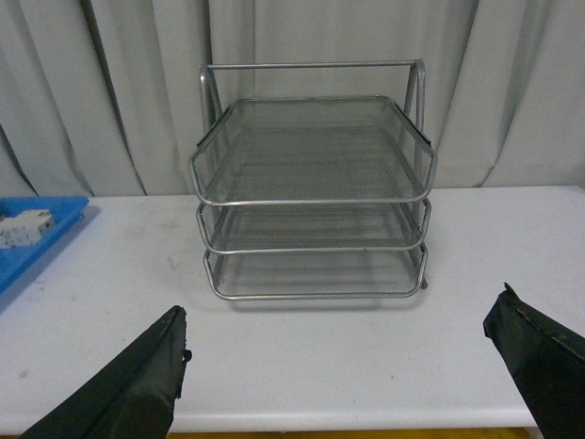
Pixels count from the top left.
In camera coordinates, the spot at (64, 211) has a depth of 25.7 inches.
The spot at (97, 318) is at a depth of 18.2 inches.
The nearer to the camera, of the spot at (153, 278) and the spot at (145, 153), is the spot at (153, 278).
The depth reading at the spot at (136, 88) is 23.8 inches.
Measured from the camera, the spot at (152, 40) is 22.5 inches away.
